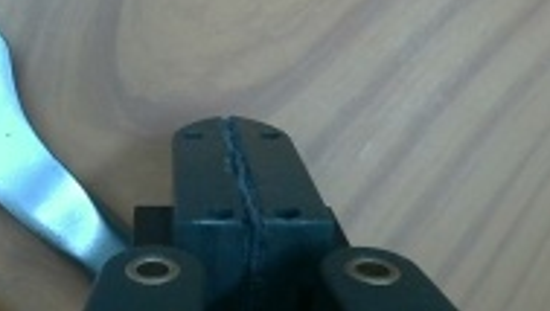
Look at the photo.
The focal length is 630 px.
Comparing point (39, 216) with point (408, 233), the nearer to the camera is point (39, 216).
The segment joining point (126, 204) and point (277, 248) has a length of 38 mm.
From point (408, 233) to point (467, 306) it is 18 mm.
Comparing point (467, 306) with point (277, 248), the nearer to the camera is point (277, 248).
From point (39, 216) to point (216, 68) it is 41 mm.
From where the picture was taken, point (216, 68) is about 114 mm away.
